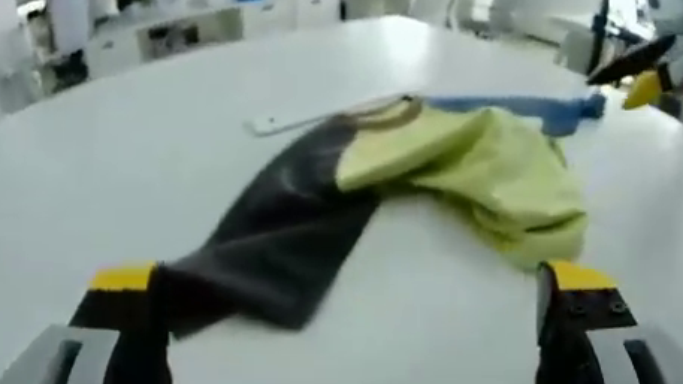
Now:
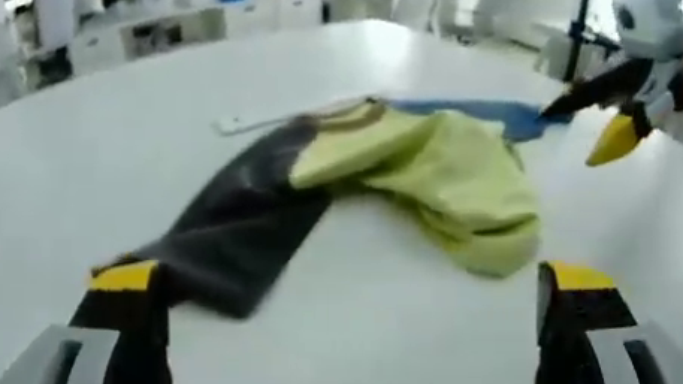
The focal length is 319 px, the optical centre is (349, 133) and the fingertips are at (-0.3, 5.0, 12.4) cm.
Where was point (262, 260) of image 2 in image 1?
[312, 268]
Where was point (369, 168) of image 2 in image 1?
[417, 168]
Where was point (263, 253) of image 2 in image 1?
[312, 260]
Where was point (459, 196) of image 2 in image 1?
[510, 194]
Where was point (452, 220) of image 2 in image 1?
[506, 219]
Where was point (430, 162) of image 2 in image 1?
[482, 161]
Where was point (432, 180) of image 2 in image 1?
[486, 178]
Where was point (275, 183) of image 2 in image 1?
[319, 185]
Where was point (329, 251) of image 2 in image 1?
[381, 255]
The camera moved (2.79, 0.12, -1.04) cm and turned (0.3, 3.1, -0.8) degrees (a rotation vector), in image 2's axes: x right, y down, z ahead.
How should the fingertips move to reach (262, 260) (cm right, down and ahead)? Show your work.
Match in image 1: (312, 268)
Lens distortion: too large to triangulate
Depth by eye ~ 22.6 cm
Right of the camera ~ -6.8 cm
Down from the camera ~ 9.9 cm
Offset = (right, down, depth) - fingertips = (-6.8, 9.9, 22.6) - (-0.3, 5.0, 12.4) = (-6.5, 4.9, 10.2) cm
Is that point where the fingertips would close? no
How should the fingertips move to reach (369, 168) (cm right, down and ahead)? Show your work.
Match in image 1: (417, 168)
Lens distortion: small
Without the rotation = (417, 168) rotated by (-0.3, -3.1, 0.8) degrees = (399, 170)
Shift in x = 399 - 369 = 30 px
Pixels from centre = 399 - 349 = 50 px
Depth = (focal length * move right - pixels from centre * move ahead) / shift = (319 * 2.79 - 50 * (-1.04)) / 30 = (890.01 - (-52)) / 30 = 942.01 / 30 = 31.4 cm
Right of the camera = (x - centre x) * depth / focal length = (369 - 349) * 31.4 / 319 = 2.0 cm
Down from the camera = (y - centre y) * depth / focal length = (168 - 133) * 31.4 / 319 = 3.4 cm
Offset = (right, down, depth) - fingertips = (2.0, 3.4, 31.4) - (-0.3, 5.0, 12.4) = (2.3, -1.6, 19.0) cm
Is that point where the fingertips would close? no
